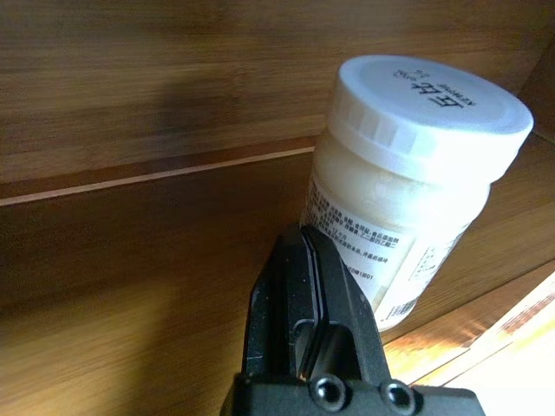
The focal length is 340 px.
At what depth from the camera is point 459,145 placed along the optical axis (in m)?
0.08

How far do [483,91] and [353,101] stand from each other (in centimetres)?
3.8

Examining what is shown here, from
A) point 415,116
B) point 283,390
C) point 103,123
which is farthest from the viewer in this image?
point 103,123

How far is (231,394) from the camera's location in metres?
0.06

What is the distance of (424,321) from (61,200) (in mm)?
196

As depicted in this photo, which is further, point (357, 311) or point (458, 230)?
point (458, 230)

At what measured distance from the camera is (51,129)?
181mm

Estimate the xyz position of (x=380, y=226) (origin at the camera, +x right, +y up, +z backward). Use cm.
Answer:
(2.9, -0.5, -9.8)

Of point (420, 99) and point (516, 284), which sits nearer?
point (420, 99)

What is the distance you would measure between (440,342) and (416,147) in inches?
4.09

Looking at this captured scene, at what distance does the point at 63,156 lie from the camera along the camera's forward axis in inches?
7.59

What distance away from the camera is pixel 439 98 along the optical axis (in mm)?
84

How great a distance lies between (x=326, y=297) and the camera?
71mm

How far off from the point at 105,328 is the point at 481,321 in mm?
165

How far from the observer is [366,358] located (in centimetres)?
6.6

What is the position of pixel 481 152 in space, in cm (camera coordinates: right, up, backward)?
(4.8, 1.4, -8.0)

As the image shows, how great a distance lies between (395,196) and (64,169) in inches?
7.44

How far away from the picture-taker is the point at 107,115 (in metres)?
0.19

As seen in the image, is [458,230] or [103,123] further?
[103,123]

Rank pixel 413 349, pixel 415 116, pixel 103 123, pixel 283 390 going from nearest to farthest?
1. pixel 283 390
2. pixel 415 116
3. pixel 413 349
4. pixel 103 123

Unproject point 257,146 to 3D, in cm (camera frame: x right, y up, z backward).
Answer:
(-1.5, 4.5, -24.3)

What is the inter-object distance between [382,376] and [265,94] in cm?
19.3

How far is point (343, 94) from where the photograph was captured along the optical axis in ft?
0.27
